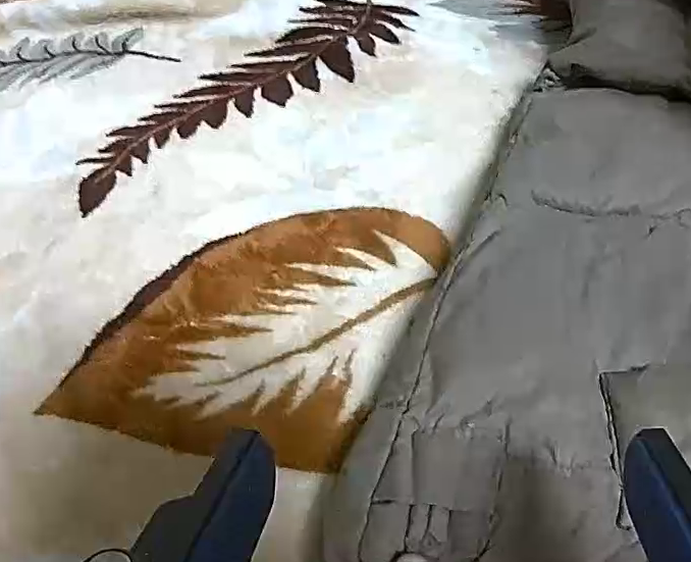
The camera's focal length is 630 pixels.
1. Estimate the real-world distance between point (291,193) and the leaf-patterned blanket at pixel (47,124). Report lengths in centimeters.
13.8
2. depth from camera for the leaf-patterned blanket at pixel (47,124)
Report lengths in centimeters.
28.4
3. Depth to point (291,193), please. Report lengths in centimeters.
25.8
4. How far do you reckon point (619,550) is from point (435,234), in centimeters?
14.5
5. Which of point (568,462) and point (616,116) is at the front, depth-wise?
point (568,462)
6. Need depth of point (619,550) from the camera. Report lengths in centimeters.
13.9
